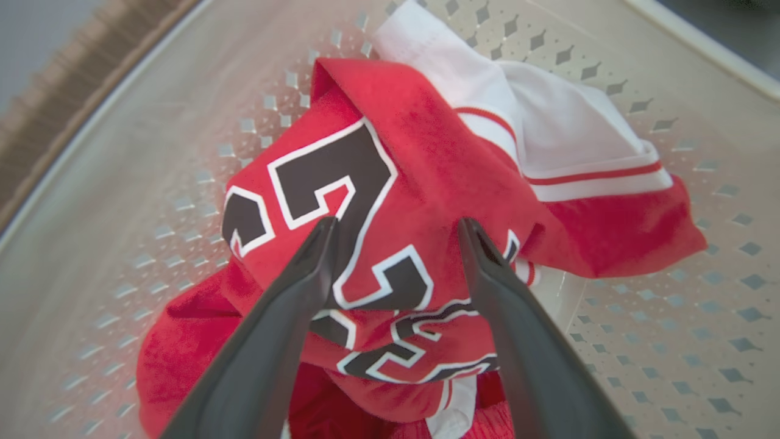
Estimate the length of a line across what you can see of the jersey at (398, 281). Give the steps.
True size ≈ 12.6 cm
Edges: (299, 119), (459, 379)
Size in the image = sqrt((459 - 299)^2 + (379 - 119)^2) = 305 px
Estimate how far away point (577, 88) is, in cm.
12.4
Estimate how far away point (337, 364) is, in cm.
11.5
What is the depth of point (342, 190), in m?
0.11
